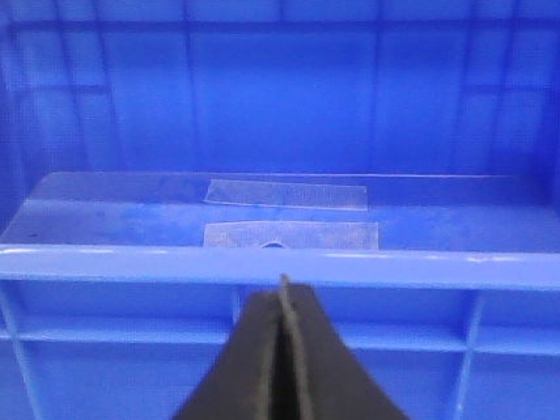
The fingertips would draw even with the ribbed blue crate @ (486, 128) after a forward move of 38.1 centimeters.
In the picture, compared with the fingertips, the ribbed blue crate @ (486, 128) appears higher.
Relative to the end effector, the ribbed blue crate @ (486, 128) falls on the right.
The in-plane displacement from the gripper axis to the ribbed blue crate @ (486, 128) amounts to 16.3 centimeters to the right and 8.2 centimeters down.
